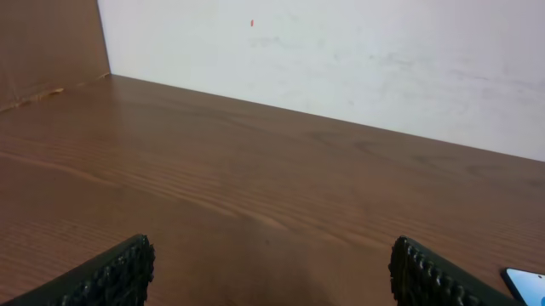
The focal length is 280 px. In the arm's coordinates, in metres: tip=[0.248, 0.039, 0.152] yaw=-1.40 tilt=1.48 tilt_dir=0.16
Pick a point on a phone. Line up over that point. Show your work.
Phone: pixel (524, 281)
Where the gripper would land: below the picture
Error right in the picture ≈ 0.288 m
Error up in the picture ≈ 0.115 m
Picture right, in the arm's axes = (cos(yaw), sin(yaw)) = (cos(-1.40), sin(-1.40)) = (0.170, -0.985)
Picture up, in the arm's axes = (-sin(yaw), cos(yaw)) = (0.985, 0.170)
Move = error right × picture right + error up × picture up = 0.288 × (0.170, -0.985) + 0.115 × (0.985, 0.170) = (0.162, -0.264) m
Goal = tip + move = (0.248, 0.039) + (0.162, -0.264) = (0.410, -0.225) m
Distance to move = √(0.162² + (-0.264)²) = 0.310 m
Lined up before the move (within 0.02 m)? 0.310 ≥ 0.02, so no
